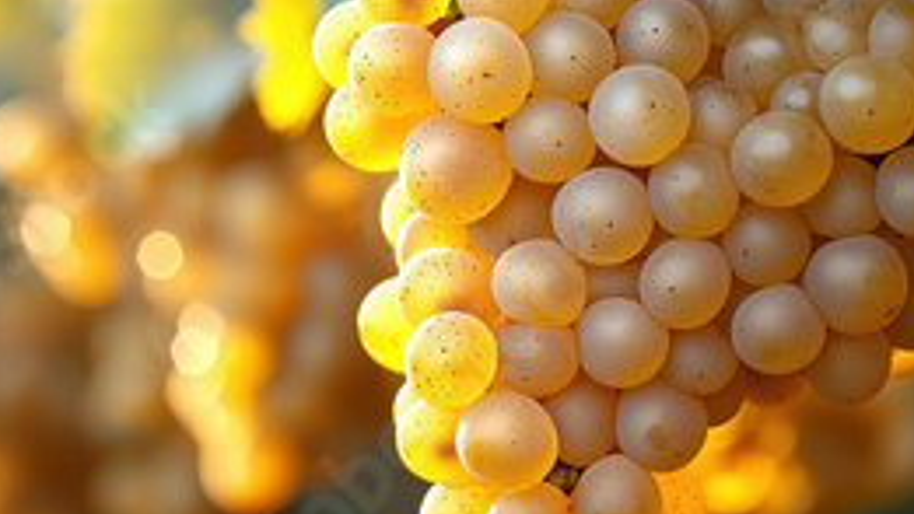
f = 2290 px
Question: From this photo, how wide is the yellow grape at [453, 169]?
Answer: 0.015 m

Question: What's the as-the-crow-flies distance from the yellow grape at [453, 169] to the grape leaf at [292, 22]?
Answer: 0.114 m

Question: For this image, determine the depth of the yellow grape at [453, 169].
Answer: 0.319 m

